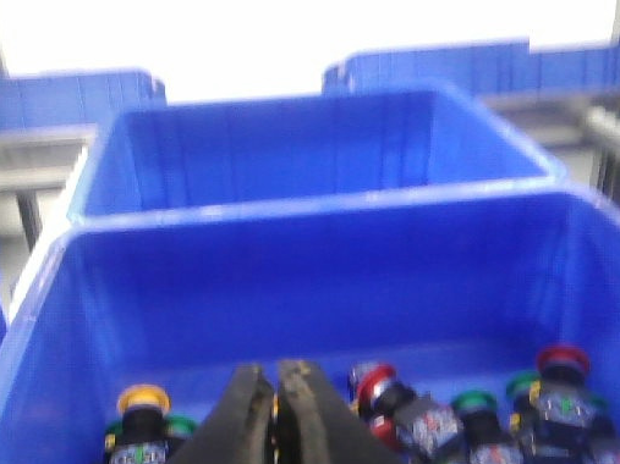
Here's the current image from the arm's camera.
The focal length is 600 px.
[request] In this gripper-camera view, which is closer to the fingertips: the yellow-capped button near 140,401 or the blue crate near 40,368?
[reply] The blue crate.
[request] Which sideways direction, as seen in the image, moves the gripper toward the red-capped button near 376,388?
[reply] Right.
